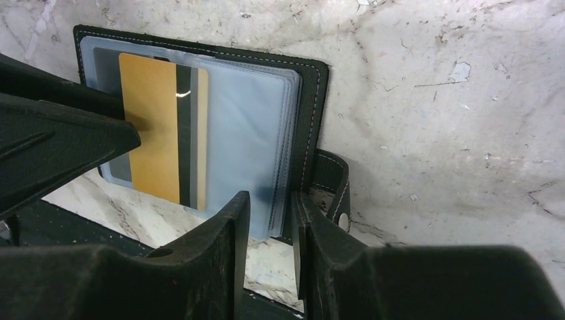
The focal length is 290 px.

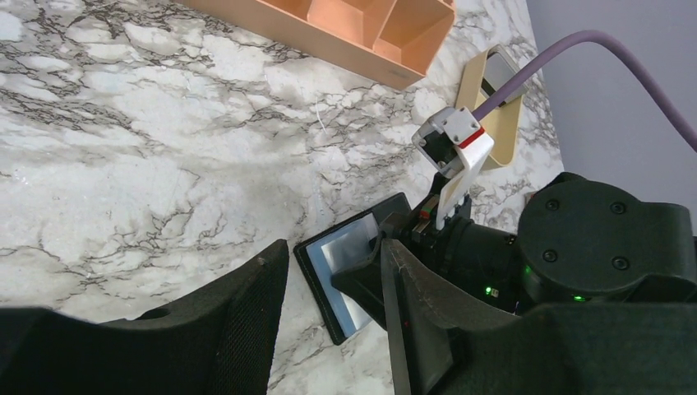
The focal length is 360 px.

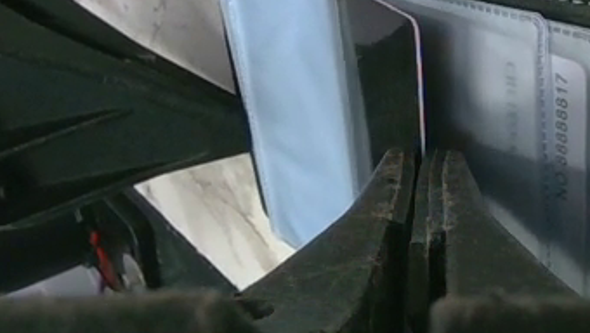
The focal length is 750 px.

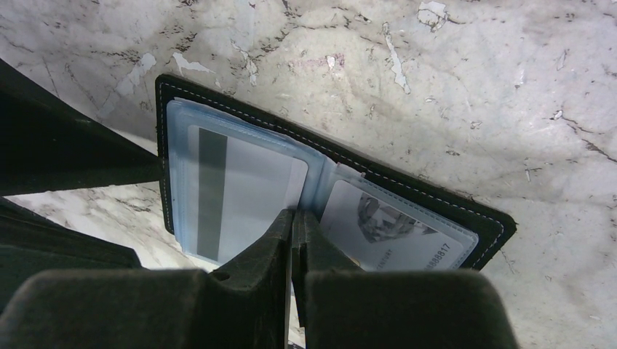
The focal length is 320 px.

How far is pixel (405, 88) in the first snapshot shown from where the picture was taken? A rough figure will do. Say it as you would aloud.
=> Twelve centimetres.
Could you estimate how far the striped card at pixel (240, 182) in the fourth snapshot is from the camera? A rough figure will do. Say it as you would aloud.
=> Fifteen centimetres.
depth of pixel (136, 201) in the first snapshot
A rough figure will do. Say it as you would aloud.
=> Twenty-two centimetres.
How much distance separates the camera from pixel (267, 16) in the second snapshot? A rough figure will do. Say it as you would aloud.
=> Thirty-two centimetres.
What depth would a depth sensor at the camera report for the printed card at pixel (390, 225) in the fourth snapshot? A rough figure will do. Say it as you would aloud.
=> Thirteen centimetres.
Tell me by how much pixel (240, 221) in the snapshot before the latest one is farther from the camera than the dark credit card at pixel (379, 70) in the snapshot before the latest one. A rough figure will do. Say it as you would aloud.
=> Fourteen centimetres.
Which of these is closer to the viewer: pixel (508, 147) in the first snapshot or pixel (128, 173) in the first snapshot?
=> Pixel (508, 147) in the first snapshot.
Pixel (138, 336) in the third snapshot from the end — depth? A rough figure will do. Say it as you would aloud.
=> Four centimetres.
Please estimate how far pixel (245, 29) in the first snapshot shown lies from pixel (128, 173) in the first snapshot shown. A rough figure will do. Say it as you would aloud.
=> Twelve centimetres.
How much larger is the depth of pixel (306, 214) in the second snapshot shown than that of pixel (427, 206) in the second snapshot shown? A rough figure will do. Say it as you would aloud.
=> Nine centimetres.
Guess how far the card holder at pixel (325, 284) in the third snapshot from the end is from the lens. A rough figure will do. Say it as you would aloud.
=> Thirty-three centimetres.
